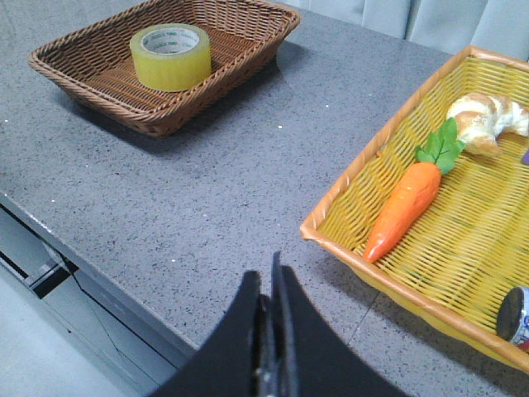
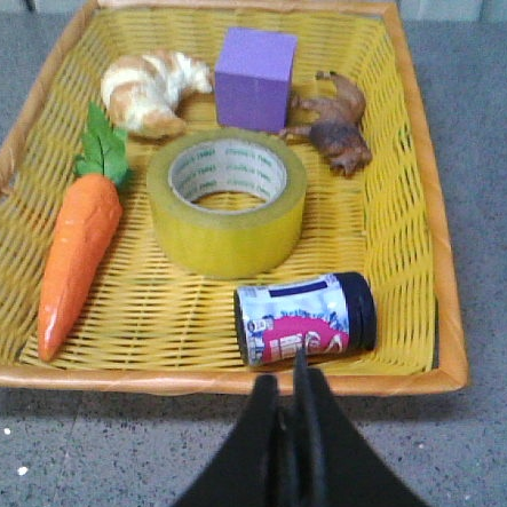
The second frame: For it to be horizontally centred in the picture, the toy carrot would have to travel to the right.
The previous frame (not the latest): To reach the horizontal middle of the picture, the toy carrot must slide left.
